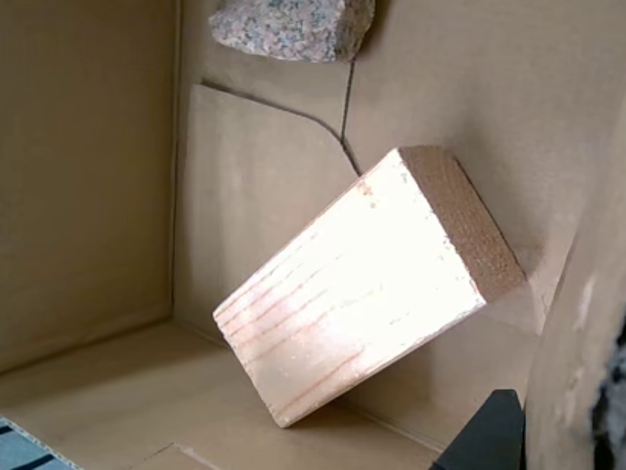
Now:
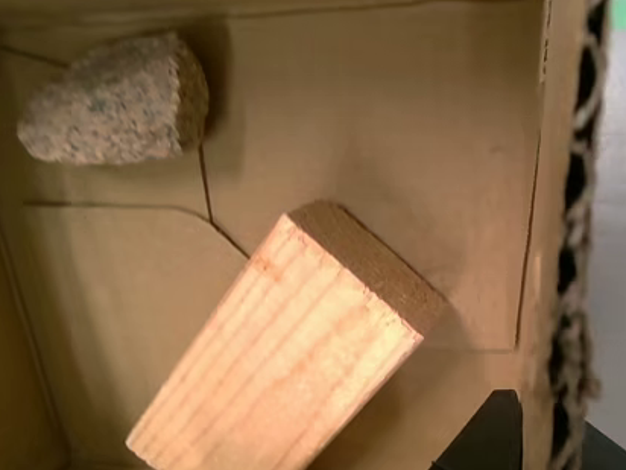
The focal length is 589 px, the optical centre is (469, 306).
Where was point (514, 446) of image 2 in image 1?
on the gripper
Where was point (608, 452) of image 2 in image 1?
on the gripper
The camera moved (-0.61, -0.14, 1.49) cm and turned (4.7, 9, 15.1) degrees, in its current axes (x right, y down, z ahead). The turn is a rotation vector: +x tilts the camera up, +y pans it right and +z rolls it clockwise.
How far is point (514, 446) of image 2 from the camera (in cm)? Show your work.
Same point in image 1: it moves with the camera, so can't triangulate
Depth ≈ 7.9 cm
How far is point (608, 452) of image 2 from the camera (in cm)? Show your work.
Same point in image 1: it moves with the camera, so can't triangulate
Depth ≈ 7.7 cm
